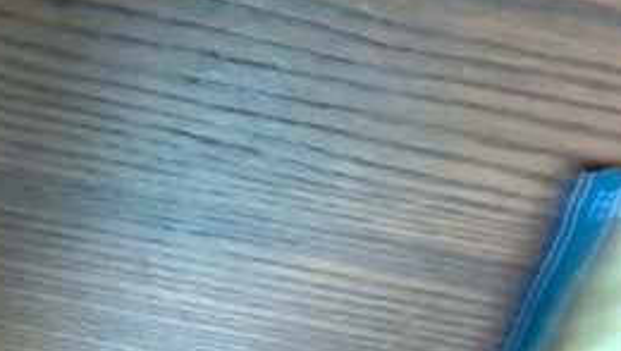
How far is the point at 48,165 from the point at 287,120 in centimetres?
5.2

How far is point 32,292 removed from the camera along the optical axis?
184mm

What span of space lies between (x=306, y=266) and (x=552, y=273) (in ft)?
0.173

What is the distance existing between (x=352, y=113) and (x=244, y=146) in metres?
0.022

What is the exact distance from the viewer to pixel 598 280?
183 millimetres

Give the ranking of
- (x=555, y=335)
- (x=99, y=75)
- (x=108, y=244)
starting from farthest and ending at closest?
(x=555, y=335)
(x=108, y=244)
(x=99, y=75)

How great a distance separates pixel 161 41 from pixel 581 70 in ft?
0.249

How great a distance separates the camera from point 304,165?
0.161m

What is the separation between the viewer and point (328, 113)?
153 mm

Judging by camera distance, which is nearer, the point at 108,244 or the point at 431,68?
the point at 431,68

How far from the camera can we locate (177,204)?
0.548 ft

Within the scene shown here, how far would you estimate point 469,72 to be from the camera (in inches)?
5.86

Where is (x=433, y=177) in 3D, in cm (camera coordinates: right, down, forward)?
(2.4, 0.0, 16.4)

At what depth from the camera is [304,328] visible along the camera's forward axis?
0.193 metres

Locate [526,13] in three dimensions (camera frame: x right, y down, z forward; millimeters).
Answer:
(36, -28, 142)

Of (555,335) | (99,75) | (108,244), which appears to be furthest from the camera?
(555,335)

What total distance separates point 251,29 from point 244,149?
0.027m

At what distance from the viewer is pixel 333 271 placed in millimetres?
180

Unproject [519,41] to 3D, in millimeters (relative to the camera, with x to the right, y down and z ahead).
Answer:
(36, -24, 145)

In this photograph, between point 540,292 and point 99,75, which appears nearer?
point 99,75

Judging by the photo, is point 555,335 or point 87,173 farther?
point 555,335

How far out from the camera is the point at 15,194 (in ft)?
0.539

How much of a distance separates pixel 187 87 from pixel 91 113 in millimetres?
21
